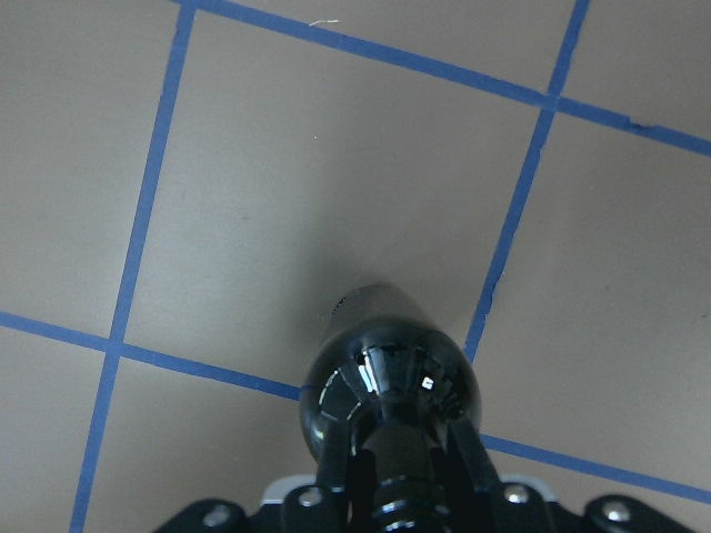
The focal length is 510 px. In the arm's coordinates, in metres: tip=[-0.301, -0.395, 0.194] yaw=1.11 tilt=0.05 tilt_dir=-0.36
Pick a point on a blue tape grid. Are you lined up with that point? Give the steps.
Blue tape grid: pixel (551, 104)
Going straight down, the gripper lands at: (375, 306)
Gap right in the image ~ 0.117 m
Gap up in the image ~ 0.135 m
Image right, in the arm's axes = (cos(yaw), sin(yaw)) = (cos(1.11), sin(1.11)) = (0.445, 0.896)
Image up, in the arm's axes = (-sin(yaw), cos(yaw)) = (-0.896, 0.445)
Move = gap right * image right + gap up * image up = 0.117 * (0.445, 0.896) + 0.135 * (-0.896, 0.445) = (-0.069, 0.165) m
Target = tip + move = (-0.301, -0.395) + (-0.069, 0.165) = (-0.370, -0.230) m
Distance to move = sqrt((-0.069)**2 + 0.165**2) = 0.179 m
Lined up (within 0.02 m)? 0.179 >= 0.02, so no
